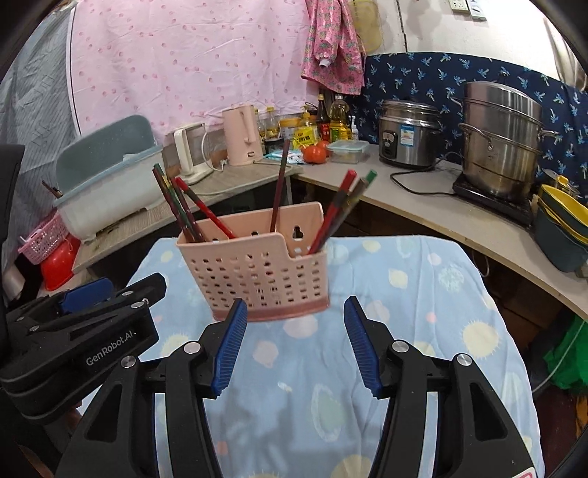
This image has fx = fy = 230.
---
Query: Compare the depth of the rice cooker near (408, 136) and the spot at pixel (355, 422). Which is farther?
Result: the rice cooker near (408, 136)
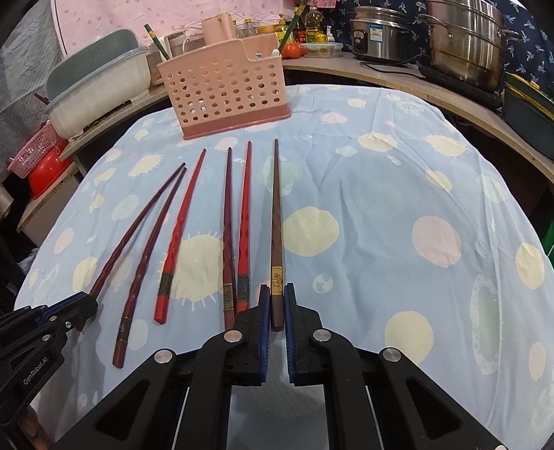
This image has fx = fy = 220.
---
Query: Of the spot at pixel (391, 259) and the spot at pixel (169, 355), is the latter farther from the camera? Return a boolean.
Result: false
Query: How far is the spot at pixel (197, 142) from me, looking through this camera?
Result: roughly 32.4 cm
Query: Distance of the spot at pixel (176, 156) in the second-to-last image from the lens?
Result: roughly 80.3 cm
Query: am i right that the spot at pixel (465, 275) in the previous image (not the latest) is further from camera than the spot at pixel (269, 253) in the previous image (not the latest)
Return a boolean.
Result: true
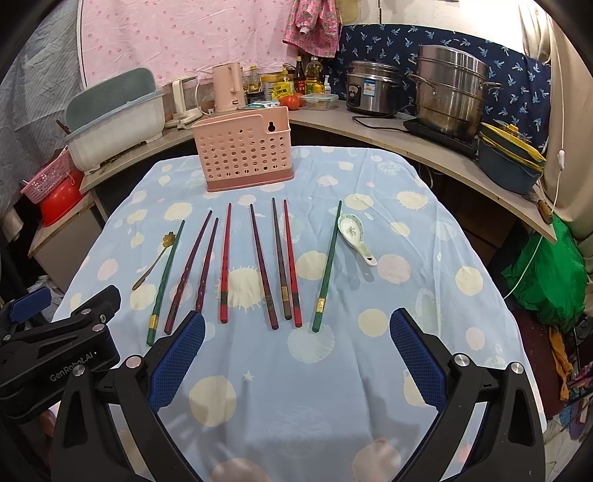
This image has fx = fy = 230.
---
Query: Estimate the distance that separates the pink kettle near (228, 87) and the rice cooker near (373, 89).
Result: roughly 64.0 cm
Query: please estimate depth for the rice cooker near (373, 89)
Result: roughly 76.8 cm
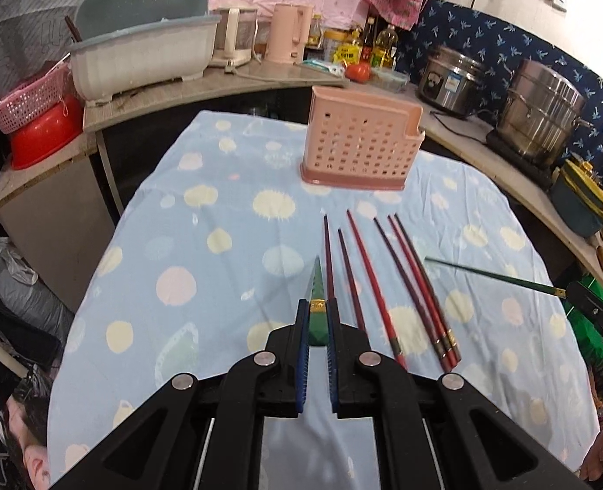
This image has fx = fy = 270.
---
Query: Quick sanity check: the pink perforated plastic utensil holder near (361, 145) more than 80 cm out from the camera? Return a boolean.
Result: false
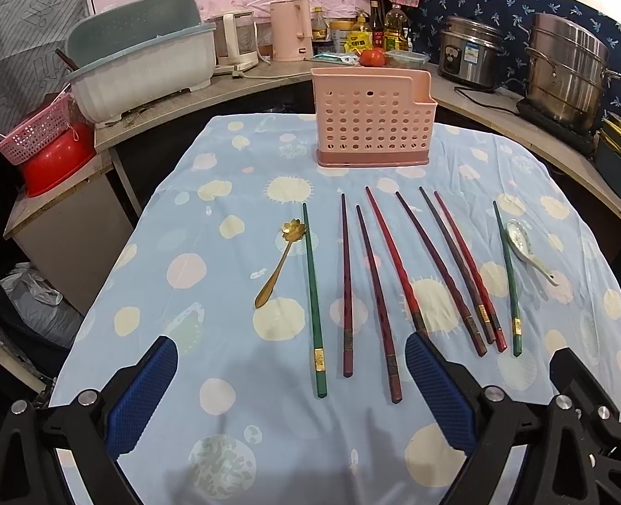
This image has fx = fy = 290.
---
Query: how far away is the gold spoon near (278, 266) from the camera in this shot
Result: roughly 29.6 cm
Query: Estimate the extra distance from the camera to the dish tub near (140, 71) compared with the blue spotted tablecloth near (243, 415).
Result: roughly 31.1 cm
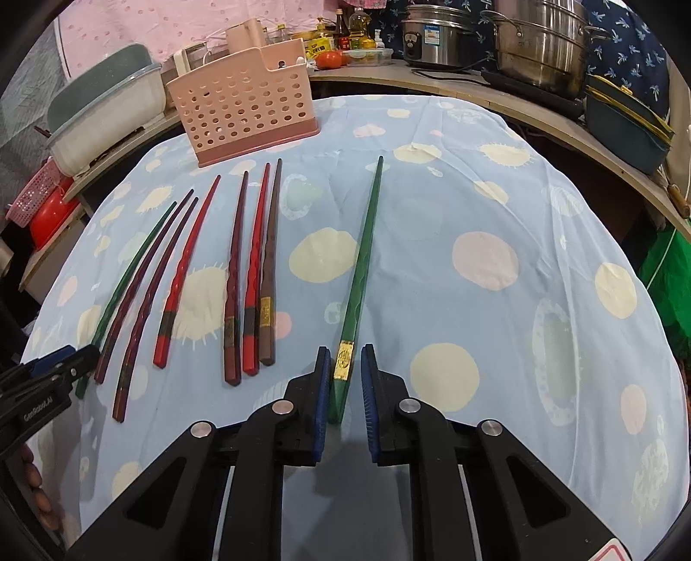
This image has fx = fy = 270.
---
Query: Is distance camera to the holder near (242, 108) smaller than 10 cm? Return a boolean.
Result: false
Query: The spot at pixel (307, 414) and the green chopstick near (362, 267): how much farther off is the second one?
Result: roughly 8.8 cm
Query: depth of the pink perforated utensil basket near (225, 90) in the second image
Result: roughly 29.3 cm
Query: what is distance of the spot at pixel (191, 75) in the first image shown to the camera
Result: roughly 66.4 cm
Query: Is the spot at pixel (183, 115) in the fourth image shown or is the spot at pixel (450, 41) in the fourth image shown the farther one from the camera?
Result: the spot at pixel (450, 41) in the fourth image shown
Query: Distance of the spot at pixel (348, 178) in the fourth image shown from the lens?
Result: roughly 42.9 cm
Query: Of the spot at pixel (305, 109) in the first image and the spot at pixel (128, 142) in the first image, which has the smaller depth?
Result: the spot at pixel (128, 142) in the first image
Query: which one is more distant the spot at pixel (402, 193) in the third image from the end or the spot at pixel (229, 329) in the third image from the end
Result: the spot at pixel (402, 193) in the third image from the end
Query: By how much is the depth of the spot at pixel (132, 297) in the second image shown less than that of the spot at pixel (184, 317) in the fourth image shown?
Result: 9.7 cm
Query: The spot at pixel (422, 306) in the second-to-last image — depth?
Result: roughly 25.6 cm
